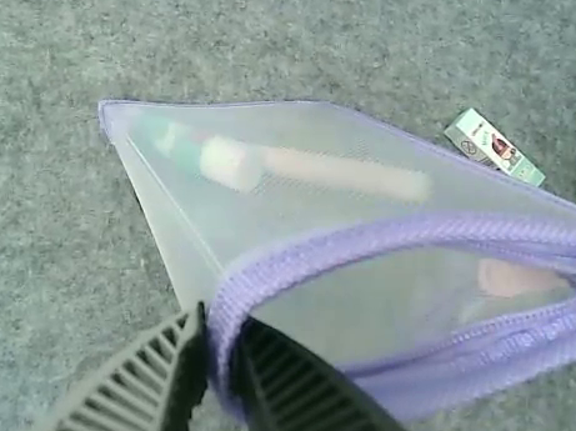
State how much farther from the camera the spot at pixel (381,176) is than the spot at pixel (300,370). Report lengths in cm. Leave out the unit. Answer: 19.1
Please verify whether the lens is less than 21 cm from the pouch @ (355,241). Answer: yes
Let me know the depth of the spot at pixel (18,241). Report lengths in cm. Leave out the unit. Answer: 26.8
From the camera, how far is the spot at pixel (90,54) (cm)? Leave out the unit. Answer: 30.2
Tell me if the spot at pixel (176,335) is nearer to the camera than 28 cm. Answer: yes
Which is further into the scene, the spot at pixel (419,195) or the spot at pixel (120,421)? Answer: spot at pixel (419,195)
